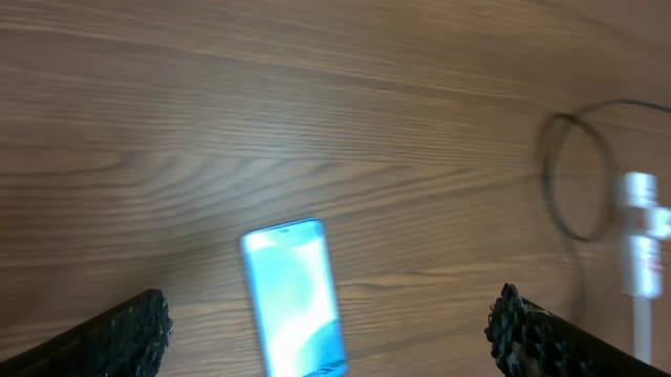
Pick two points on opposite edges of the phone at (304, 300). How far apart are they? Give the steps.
Physical size ≈ 7.6 cm
Edge pixels: (254, 309), (335, 295)
Size in the image = √((335 - 254)² + (309 - 295)²) = 82 px
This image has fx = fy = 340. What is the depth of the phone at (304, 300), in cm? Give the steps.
Depth = focal length × physical size / size in the image = 340 × 7.6 / 82 = 31.5 cm
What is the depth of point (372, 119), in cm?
36.5
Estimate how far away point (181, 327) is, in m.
0.278
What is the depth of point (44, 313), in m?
0.240
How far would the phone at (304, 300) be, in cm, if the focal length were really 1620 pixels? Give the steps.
Depth = focal length × physical size / size in the image = 1620 × 7.6 / 82 = 150.1 cm
